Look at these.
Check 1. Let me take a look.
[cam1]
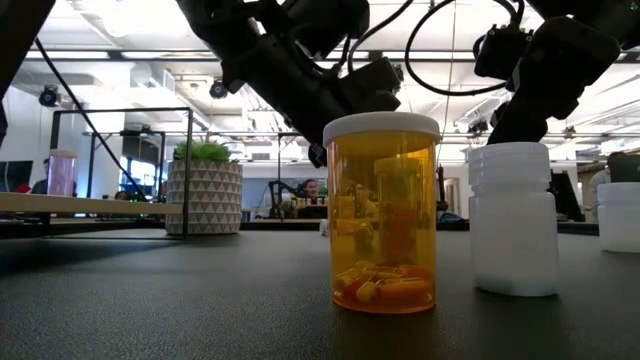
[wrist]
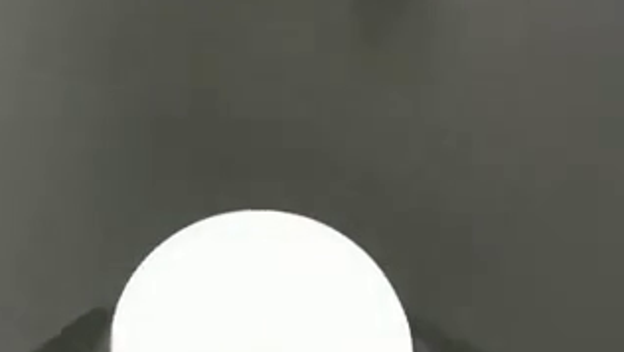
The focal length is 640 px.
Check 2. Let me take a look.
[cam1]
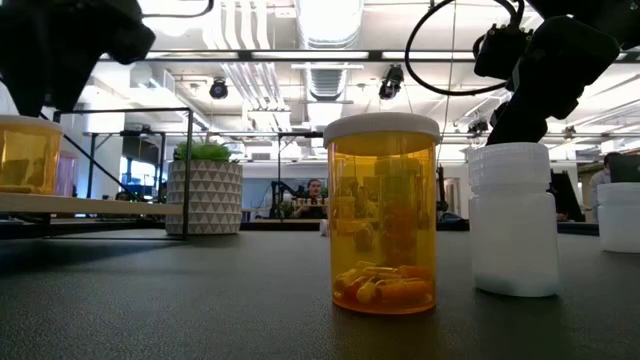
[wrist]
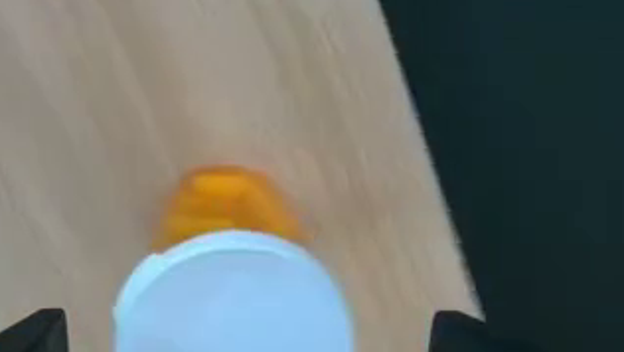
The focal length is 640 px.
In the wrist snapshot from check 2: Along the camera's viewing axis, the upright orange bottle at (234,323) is 11 cm out.
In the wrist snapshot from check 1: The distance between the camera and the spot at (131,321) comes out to 9 cm.
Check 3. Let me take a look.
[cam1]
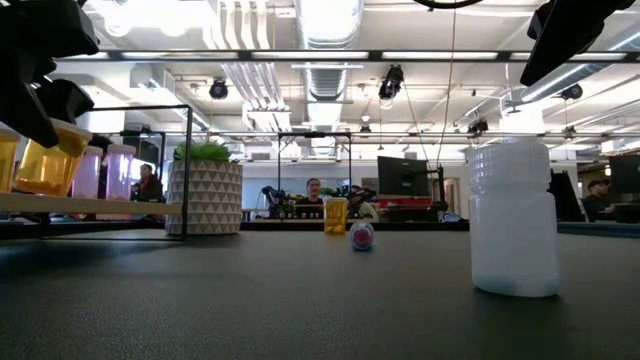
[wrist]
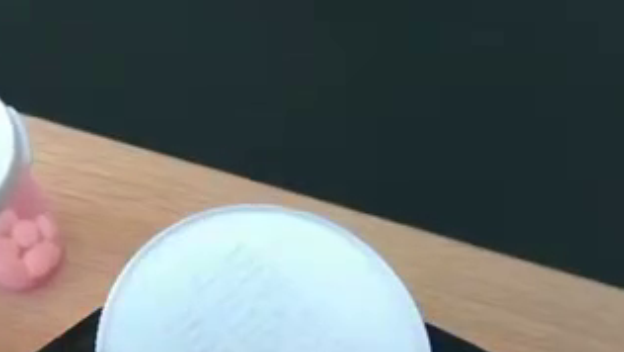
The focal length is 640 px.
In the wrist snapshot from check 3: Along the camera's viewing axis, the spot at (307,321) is 9 cm out.
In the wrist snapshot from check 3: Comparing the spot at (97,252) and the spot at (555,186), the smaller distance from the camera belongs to the spot at (97,252).
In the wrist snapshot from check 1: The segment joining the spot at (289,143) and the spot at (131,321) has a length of 11 cm.
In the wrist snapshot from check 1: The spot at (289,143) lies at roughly 19 cm from the camera.
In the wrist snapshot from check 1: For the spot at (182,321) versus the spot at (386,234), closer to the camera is the spot at (182,321).
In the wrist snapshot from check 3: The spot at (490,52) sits 25 cm from the camera.
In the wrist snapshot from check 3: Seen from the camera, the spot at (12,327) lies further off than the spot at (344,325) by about 5 cm.
